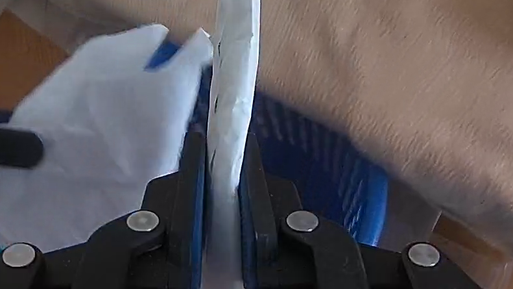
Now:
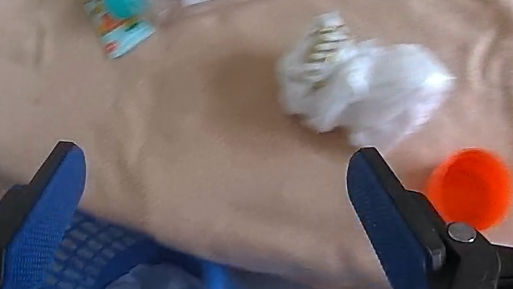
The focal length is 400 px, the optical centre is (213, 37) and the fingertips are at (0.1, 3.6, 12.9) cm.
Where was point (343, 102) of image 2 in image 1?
out of view
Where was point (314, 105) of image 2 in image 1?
out of view
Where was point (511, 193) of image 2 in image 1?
out of view
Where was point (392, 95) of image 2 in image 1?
out of view
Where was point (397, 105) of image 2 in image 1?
out of view
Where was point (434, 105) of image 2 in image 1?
out of view
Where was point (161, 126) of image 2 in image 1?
[379, 5]
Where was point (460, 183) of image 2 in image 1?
out of view
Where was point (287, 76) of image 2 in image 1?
out of view
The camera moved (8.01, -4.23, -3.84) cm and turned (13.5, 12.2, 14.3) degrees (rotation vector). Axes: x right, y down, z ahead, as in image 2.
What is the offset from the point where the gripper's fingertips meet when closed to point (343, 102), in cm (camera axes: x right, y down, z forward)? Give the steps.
Same point in image 1: out of view, so can't triangulate
Depth by eye ≈ 19.8 cm
Right of the camera ≈ 6.7 cm
Down from the camera ≈ 3.4 cm
Offset = (right, down, depth) − fingertips = (6.7, 3.4, 19.8) − (0.1, 3.6, 12.9) = (6.6, -0.2, 6.9) cm
Would closing now pinch that exact spot? no
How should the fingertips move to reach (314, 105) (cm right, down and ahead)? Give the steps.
Same point in image 1: out of view, so can't triangulate
Depth by eye ≈ 20.8 cm
Right of the camera ≈ 5.4 cm
Down from the camera ≈ 3.6 cm
Offset = (right, down, depth) − fingertips = (5.4, 3.6, 20.8) − (0.1, 3.6, 12.9) = (5.3, 0.0, 7.9) cm
Would closing now pinch that exact spot? no
